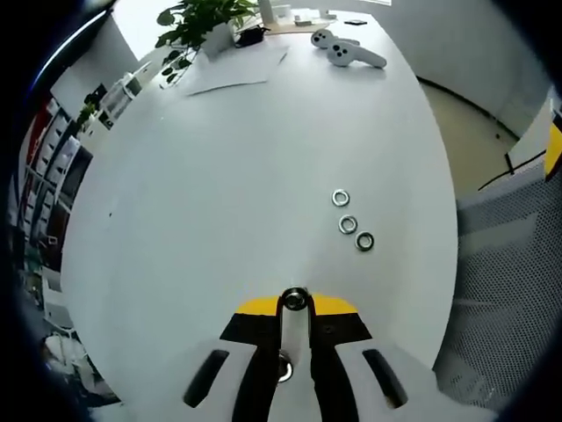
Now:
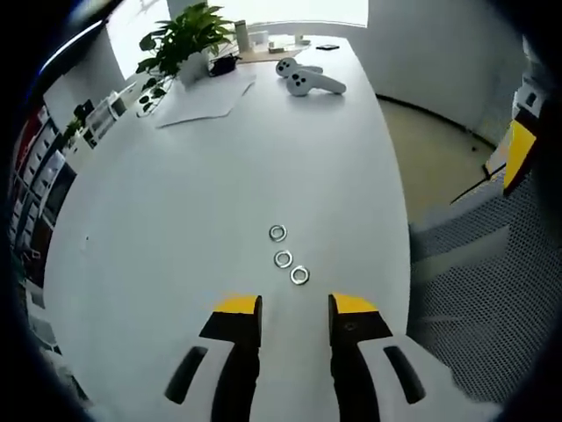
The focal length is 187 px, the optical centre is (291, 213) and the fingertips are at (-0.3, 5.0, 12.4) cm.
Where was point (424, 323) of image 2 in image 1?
[458, 305]
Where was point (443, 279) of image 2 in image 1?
[476, 259]
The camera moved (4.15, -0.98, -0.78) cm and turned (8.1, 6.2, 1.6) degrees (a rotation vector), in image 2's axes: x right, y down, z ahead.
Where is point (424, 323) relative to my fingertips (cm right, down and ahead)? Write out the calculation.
Match in image 1: (458, 305)
Lens distortion: too large to triangulate
Depth by eye ~ 14.5 cm
Right of the camera ~ 15.4 cm
Down from the camera ~ 12.7 cm
Offset = (right, down, depth) - fingertips = (15.4, 12.7, 14.5) - (-0.3, 5.0, 12.4) = (15.7, 7.7, 2.1) cm
Is that point where the fingertips would close? no
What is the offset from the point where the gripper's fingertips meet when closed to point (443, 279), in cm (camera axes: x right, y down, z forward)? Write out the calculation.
Match in image 1: (476, 259)
Lens distortion: too large to triangulate
Depth by eye ~ 15.0 cm
Right of the camera ~ 17.5 cm
Down from the camera ~ 7.5 cm
Offset = (right, down, depth) - fingertips = (17.5, 7.5, 15.0) - (-0.3, 5.0, 12.4) = (17.8, 2.5, 2.6) cm
Is that point where the fingertips would close? no
